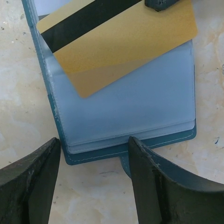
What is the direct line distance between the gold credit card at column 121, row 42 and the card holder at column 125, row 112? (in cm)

4.6

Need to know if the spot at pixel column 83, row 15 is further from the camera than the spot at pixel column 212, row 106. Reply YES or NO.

NO

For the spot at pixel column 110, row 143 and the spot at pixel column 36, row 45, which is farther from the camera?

spot at pixel column 110, row 143

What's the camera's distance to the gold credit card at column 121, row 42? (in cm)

12.2

